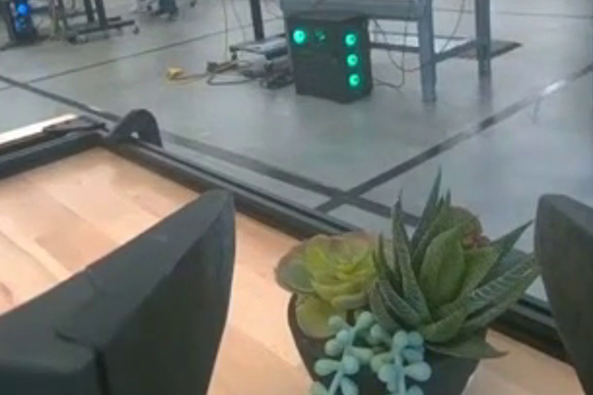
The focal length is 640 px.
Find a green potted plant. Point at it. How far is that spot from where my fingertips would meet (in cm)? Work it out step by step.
Where the fingertips would meet: pixel (386, 238), depth ~ 10.9 cm
Green potted plant: pixel (401, 296), depth ~ 28.9 cm
Forward = object depth - fingertip depth = 28.9 - 10.9 = 18.0 cm
Right of the fingertips ~ 2.4 cm
Down from the fingertips ~ 5.7 cm
Straight-line distance = sqrt(forward**2 + right**2 + down**2) = sqrt(18.0**2 + 2.4**2 + 5.7**2) = 19.0 cm
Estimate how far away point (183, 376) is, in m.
0.086
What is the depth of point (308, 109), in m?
3.490
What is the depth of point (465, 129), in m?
2.965
